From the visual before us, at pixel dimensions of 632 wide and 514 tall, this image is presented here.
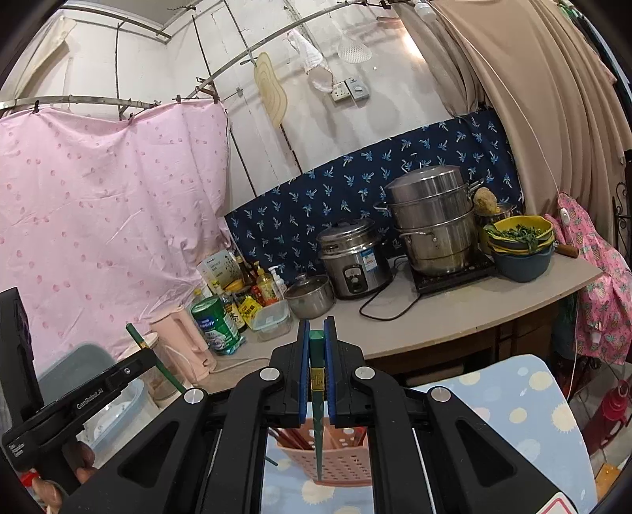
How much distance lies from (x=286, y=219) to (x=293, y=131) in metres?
0.46

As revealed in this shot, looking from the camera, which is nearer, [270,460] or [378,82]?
[270,460]

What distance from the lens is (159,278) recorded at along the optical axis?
2.549 feet

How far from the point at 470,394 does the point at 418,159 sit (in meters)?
0.90

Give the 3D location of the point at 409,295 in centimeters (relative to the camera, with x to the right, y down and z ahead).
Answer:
(30.6, 10.1, 77.5)

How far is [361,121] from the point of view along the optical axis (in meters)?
1.01

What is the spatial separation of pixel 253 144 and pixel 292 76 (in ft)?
1.42

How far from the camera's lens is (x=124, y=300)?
619 mm

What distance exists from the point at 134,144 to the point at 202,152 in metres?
0.37

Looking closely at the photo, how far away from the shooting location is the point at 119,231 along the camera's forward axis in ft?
2.10

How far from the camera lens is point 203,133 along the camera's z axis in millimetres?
1020

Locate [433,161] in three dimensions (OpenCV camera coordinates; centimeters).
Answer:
(49.3, -44.5, 89.3)

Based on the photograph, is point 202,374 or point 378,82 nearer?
point 202,374

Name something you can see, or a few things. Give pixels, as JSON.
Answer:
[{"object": "blue dotted cloth", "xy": [513, 403]}]

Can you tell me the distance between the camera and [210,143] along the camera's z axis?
3.495ft

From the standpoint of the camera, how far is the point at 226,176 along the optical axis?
1.22 m

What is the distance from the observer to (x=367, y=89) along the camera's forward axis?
3.029ft

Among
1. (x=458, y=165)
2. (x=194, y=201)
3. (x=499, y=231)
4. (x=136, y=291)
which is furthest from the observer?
(x=194, y=201)
